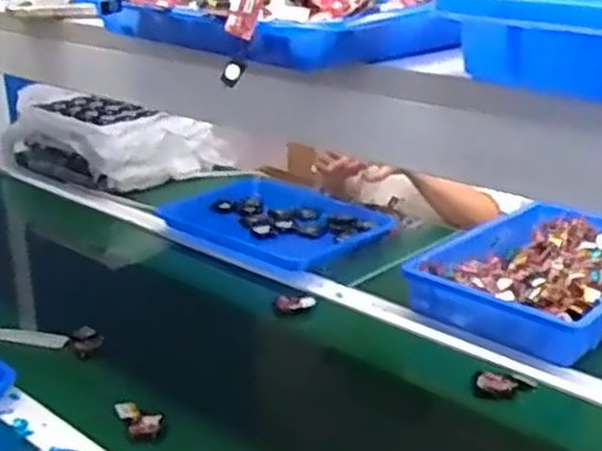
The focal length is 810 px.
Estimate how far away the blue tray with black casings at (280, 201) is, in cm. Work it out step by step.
Opposite edges: (156, 211), (395, 221)
Real size: about 40.0 cm
Size in the image = sqrt((395 - 156)^2 + (221 - 211)^2) = 239 px
Depth = focal length * real size / size in the image = 810 * 40.0 / 239 = 135.6 cm
